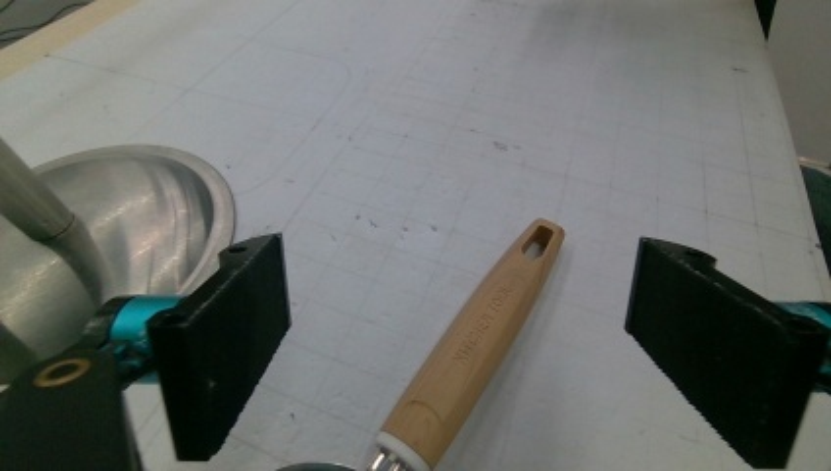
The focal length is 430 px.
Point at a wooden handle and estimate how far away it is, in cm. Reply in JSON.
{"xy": [428, 417], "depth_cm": 13.9}
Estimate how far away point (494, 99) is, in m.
0.282
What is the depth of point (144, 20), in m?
0.348
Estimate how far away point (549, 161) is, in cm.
24.4
